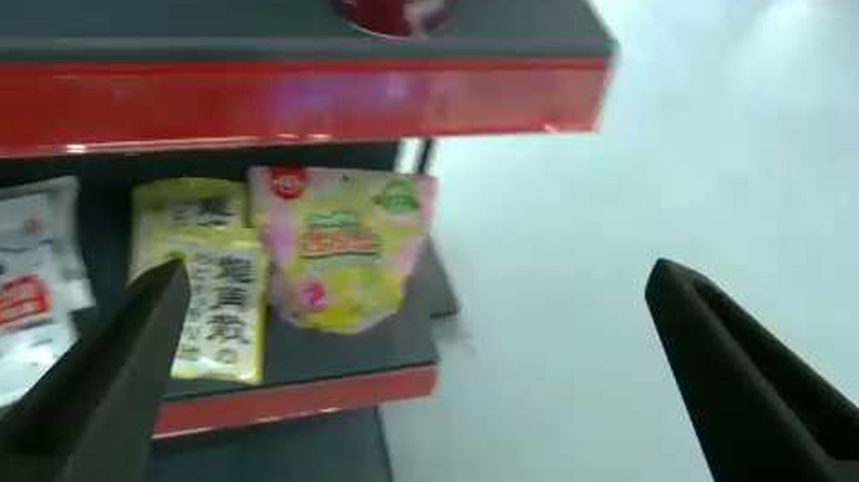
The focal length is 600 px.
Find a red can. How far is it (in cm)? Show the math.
Pixel: (394, 4)
Edges: (337, 6), (450, 6)
Apparent size = 450 - 337 = 113 px
True size ~ 5.7 cm
Distance = focal length * true size / apparent size = 600 * 5.7 / 113 = 30.3 cm
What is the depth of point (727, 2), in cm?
222.5
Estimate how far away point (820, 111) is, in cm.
200.2
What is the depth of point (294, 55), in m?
0.291
